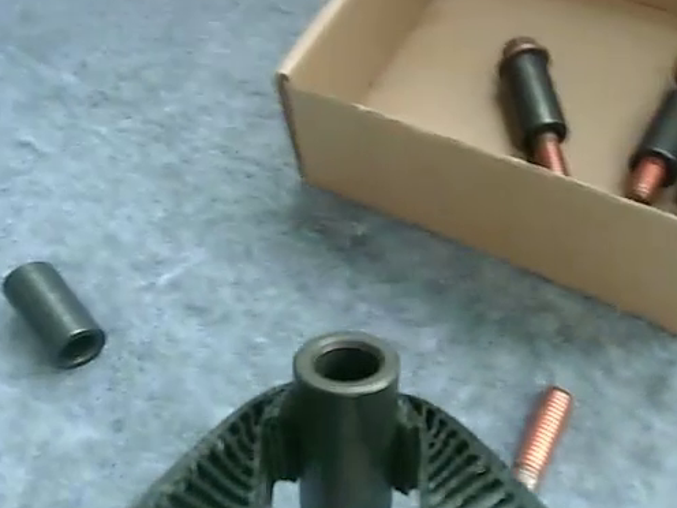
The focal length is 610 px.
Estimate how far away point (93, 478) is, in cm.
18.2
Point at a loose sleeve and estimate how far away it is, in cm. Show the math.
Pixel: (56, 316)
Opposite edges: (21, 265), (87, 362)
Size in the image = √((87 − 21)² + (362 − 265)²) = 117 px
True size ≈ 3.8 cm
Depth = focal length × true size ÷ size in the image = 610 × 3.8 ÷ 117 = 19.8 cm
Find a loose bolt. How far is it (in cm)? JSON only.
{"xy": [542, 436], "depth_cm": 17.7}
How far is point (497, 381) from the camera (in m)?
0.193
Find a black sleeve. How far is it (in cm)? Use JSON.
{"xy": [344, 429], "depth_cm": 10.3}
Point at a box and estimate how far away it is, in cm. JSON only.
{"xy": [478, 204], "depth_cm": 19.4}
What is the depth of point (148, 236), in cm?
22.3
